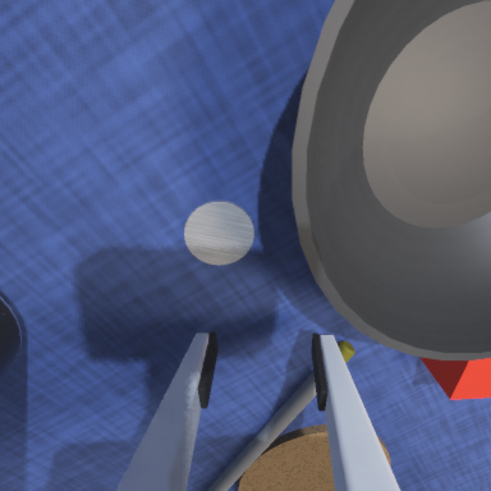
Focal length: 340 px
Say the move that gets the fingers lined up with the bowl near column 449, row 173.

6.1 cm to the right and 5.7 cm up.

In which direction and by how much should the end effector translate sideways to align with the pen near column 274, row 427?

0.5 cm to the right.

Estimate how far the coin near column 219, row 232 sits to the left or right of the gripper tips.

1.5 cm to the left.

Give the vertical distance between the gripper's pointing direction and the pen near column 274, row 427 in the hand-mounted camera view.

5.9 cm down.

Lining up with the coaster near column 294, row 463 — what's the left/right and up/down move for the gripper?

1.6 cm to the right and 9.4 cm down.

